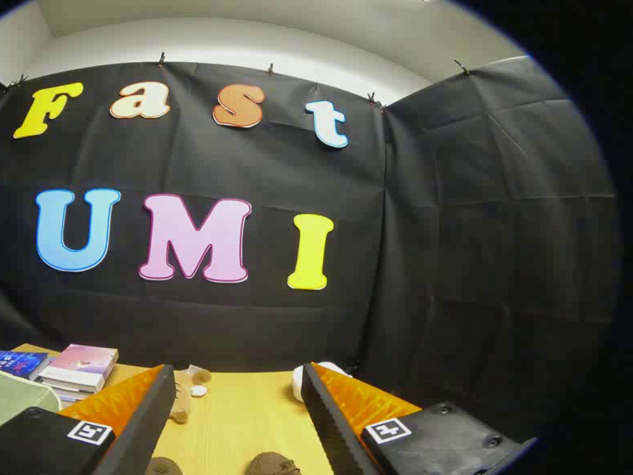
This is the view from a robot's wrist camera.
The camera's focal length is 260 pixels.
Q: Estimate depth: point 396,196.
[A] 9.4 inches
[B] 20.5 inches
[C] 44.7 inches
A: C
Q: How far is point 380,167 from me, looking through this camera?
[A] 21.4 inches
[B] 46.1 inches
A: B
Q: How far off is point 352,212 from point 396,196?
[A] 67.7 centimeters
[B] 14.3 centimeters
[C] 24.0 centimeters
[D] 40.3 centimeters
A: C
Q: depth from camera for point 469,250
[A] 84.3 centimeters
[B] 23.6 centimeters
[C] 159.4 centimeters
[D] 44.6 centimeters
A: A
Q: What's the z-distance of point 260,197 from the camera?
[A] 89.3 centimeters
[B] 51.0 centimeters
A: A
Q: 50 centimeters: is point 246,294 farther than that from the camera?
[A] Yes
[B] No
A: A
